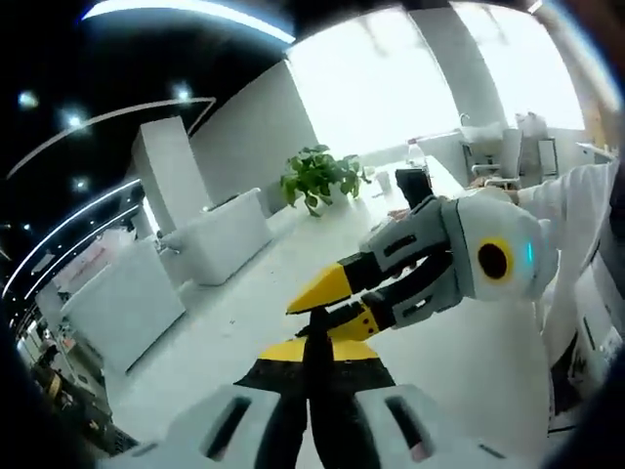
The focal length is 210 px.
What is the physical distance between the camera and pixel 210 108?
9.340 feet

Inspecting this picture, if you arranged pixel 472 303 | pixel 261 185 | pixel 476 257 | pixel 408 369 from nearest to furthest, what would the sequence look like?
1. pixel 476 257
2. pixel 408 369
3. pixel 472 303
4. pixel 261 185

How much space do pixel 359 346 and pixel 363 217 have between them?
0.693 metres

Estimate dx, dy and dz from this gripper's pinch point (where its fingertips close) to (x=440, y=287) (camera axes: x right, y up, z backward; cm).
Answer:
(9.2, 1.4, -0.5)

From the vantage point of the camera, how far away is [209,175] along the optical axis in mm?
3605

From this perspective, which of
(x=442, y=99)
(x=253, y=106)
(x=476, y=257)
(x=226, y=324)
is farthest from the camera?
(x=253, y=106)

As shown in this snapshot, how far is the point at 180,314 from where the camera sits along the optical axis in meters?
0.522

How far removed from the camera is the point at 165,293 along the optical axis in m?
0.485

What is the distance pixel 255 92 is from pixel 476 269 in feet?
11.067

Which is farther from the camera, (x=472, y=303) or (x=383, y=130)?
(x=383, y=130)

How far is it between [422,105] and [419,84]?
260mm

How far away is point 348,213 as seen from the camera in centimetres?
86.8

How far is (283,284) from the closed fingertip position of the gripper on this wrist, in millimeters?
409

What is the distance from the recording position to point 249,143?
9.485 ft

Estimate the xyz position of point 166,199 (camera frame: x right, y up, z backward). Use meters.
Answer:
(-1.977, 0.491, -2.091)

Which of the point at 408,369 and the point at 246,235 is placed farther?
the point at 246,235

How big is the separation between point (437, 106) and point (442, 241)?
2.441m

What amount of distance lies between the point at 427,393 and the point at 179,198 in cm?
298.0

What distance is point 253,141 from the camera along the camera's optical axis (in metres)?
2.844

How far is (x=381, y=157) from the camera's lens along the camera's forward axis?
2223 mm

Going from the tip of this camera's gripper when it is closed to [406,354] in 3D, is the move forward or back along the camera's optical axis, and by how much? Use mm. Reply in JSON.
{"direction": "forward", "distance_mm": 103}

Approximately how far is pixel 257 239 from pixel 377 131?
6.678ft

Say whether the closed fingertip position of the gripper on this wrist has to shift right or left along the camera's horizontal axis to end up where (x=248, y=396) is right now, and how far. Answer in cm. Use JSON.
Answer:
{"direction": "left", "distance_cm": 2.0}

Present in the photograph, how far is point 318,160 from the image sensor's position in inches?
38.22

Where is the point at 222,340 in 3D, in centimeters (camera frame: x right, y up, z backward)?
(-21.5, -22.7, -37.8)

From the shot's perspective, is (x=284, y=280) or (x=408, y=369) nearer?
(x=408, y=369)

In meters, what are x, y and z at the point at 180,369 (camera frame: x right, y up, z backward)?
(-0.309, -0.293, -0.307)
